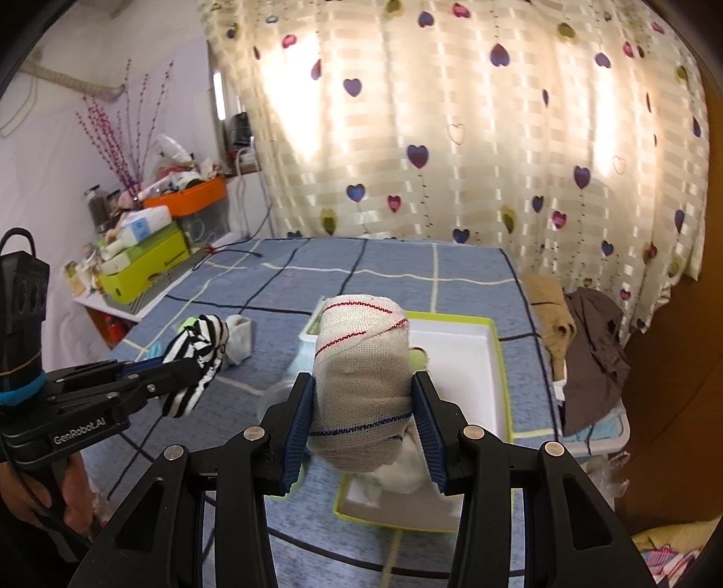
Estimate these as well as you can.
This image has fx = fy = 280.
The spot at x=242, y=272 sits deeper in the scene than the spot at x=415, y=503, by 39.7 cm.
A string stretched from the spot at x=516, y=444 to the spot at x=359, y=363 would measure 25.1 cm.
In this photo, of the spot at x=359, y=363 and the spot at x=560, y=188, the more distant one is the spot at x=560, y=188.
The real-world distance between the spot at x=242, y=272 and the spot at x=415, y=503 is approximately 57.8 cm.
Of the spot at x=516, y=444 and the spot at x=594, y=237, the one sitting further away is the spot at x=594, y=237.
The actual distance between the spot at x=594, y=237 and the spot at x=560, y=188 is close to 20.4 cm.
